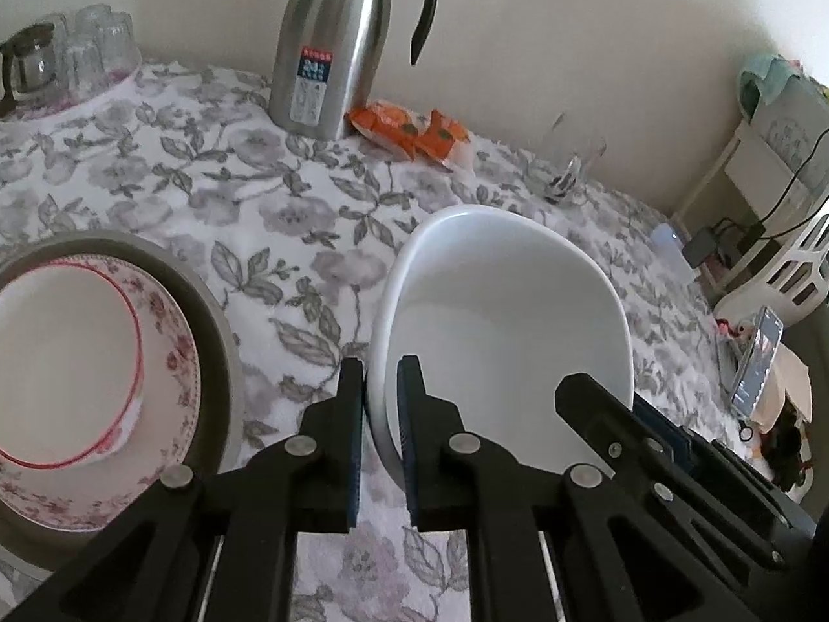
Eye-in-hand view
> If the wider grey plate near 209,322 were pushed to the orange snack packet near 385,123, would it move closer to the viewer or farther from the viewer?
farther
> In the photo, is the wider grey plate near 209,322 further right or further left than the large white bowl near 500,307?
left
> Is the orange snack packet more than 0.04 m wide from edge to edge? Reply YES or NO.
YES
